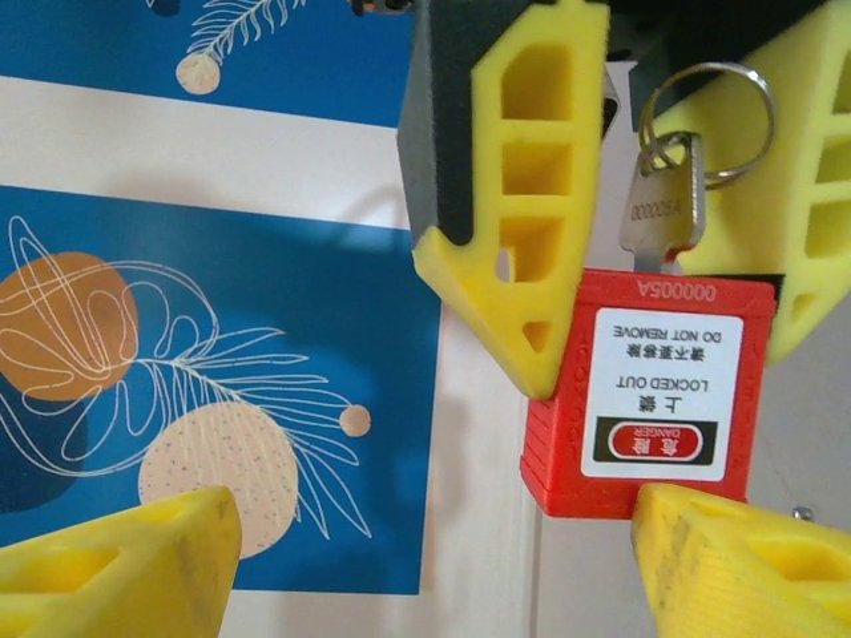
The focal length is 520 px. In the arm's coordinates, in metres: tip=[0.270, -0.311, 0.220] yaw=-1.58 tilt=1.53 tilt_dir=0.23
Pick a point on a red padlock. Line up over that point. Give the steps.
Red padlock: at (644, 399)
Spot straight below the gripper: (554, 522)
Gap right in the picture ≈ 0.022 m
Gap up in the picture ≈ 0.012 m
Picture right, in the arm's axes = (cos(yaw), sin(yaw)) = (cos(-1.58), sin(-1.58)) = (-0.009, -1.000)
Picture up, in the arm's axes = (-sin(yaw), cos(yaw)) = (1.000, -0.009)
Move = gap right · picture right + gap up · picture up = 0.022 · (-0.009, -1.000) + 0.012 · (1.000, -0.009) = (0.012, -0.022) m
Target = tip + move = (0.270, -0.311) + (0.012, -0.022) = (0.282, -0.333) m
Distance to move = √(0.012² + (-0.022)²) = 0.025 m
Already lined up (within 0.02 m)? 0.025 ≥ 0.02, so no
